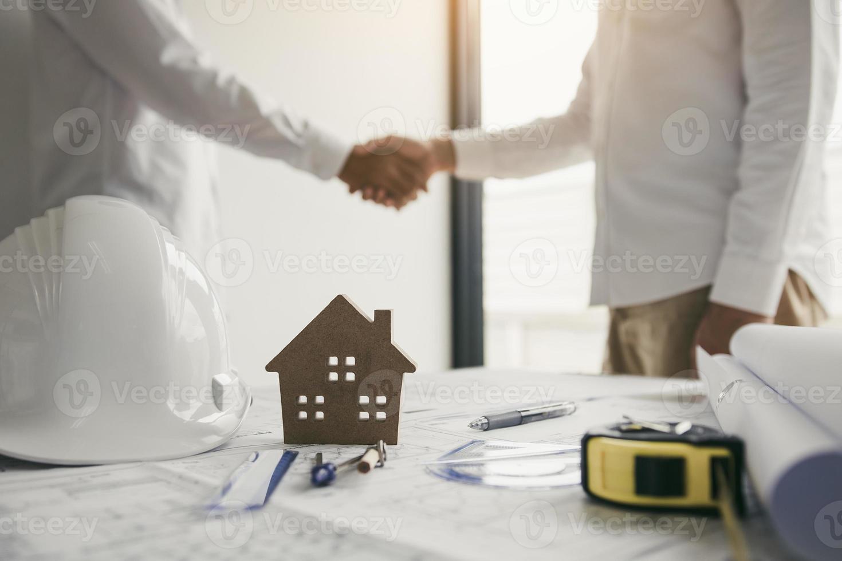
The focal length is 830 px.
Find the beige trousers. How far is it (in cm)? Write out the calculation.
Location: (680, 324)
Opposite edges: (605, 351), (814, 297)
Size in the image = √((814 - 605)² + (351 - 297)²) = 216 px
Physical size ≈ 30.5 cm
Depth = focal length × physical size / size in the image = 830 × 30.5 / 216 = 117.2 cm
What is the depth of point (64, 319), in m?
0.644
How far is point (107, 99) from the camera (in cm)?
105.8
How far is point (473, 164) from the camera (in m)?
1.539
